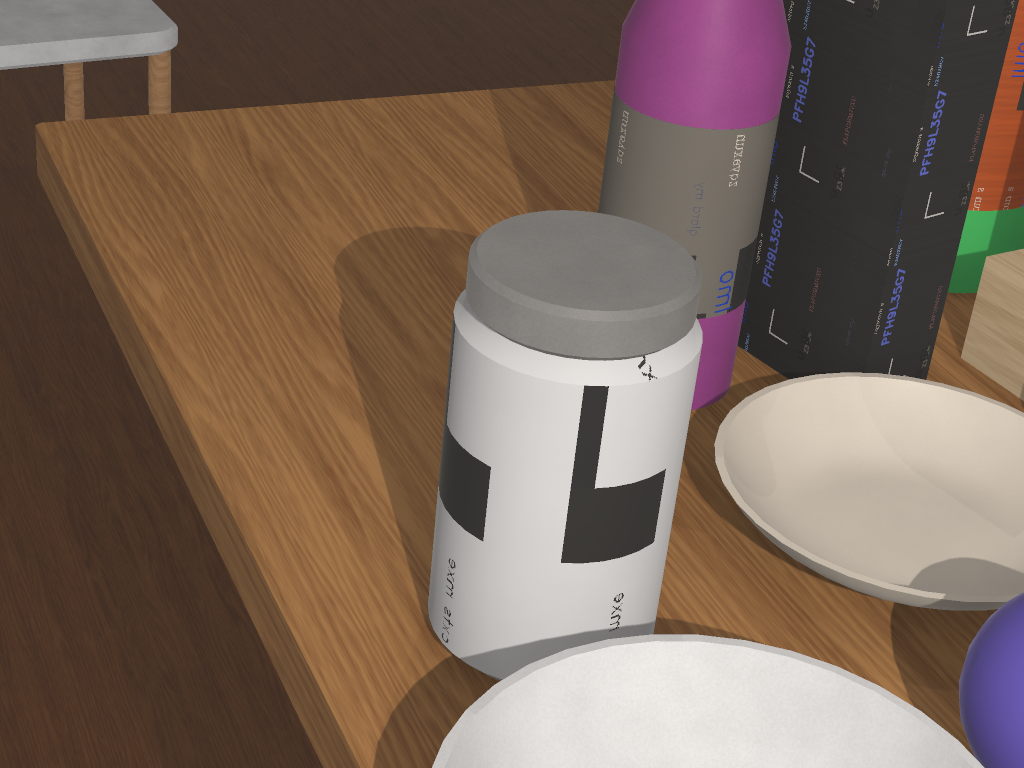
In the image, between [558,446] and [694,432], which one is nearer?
[558,446]

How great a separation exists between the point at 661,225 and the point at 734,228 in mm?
27

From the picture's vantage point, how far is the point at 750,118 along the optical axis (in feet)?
2.05

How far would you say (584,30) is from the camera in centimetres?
377.7

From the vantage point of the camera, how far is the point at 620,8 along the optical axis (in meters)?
3.92

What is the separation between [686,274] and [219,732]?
56.91 inches

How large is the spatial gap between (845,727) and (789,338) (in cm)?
24.2

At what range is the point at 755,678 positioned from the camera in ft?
1.63

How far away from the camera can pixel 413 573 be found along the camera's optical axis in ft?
1.90

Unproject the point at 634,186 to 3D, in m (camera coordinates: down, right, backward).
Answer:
(-0.070, 0.044, -0.643)

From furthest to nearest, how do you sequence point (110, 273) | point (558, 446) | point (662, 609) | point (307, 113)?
1. point (307, 113)
2. point (110, 273)
3. point (662, 609)
4. point (558, 446)

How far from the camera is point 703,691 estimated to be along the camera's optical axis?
499 mm

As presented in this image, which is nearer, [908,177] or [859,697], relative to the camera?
[859,697]

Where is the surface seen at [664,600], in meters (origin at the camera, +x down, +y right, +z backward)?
(0.070, 0.049, -0.580)

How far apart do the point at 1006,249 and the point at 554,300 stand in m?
0.38

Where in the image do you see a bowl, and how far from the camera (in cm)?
[885,485], 64.4 cm

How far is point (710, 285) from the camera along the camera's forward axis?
2.154ft

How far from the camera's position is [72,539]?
209.9 centimetres
